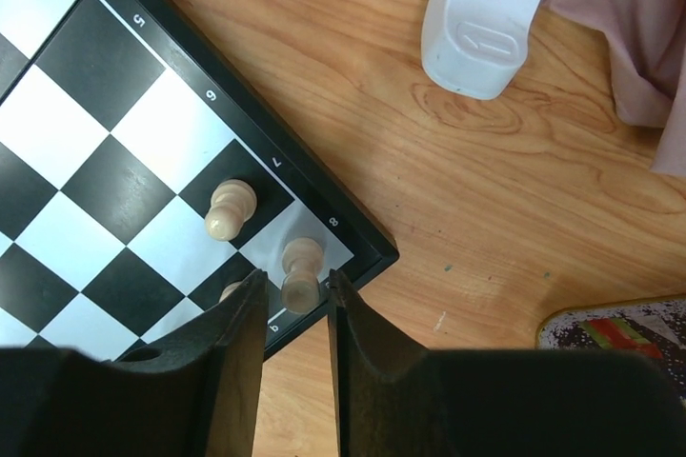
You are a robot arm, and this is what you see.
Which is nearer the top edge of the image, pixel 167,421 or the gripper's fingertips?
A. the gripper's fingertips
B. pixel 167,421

A. the gripper's fingertips

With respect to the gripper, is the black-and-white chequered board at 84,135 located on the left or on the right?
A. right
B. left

B. left

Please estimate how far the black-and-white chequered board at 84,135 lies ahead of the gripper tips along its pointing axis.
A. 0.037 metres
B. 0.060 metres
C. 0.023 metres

A. 0.037 metres

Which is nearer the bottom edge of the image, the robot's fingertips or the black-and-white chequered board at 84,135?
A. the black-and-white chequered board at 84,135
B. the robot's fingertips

B. the robot's fingertips

